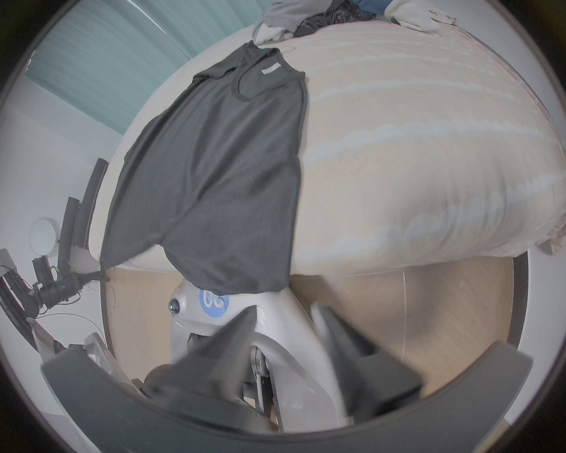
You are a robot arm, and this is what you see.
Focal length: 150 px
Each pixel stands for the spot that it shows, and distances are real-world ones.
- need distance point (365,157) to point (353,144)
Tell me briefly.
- Just about 15 mm.
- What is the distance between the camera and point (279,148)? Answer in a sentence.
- It's roughly 120 mm from the lens.
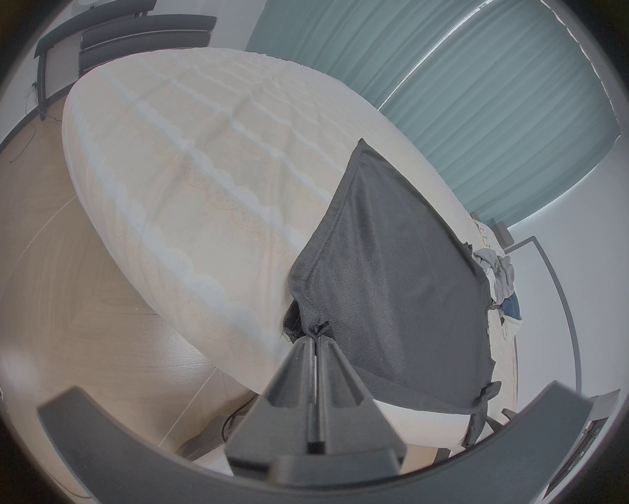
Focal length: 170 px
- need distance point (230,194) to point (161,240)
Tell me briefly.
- Just about 65 mm.
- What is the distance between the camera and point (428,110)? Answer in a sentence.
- It's roughly 1000 mm from the lens.
